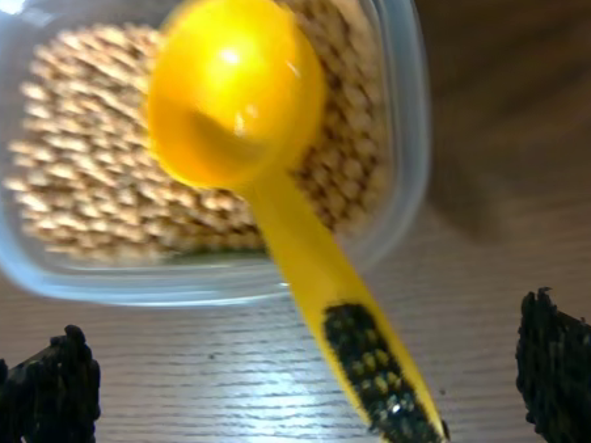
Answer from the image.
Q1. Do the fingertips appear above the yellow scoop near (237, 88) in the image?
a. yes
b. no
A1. b

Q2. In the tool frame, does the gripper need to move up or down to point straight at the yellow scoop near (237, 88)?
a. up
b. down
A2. a

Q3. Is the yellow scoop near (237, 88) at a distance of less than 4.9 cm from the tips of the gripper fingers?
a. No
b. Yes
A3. a

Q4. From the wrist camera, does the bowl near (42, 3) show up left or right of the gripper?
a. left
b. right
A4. a

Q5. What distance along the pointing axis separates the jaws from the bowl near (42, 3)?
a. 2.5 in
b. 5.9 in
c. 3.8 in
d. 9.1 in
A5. c

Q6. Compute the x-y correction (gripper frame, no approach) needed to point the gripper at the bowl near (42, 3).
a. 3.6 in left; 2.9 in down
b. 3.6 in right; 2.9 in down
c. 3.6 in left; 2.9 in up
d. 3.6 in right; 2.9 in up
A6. c

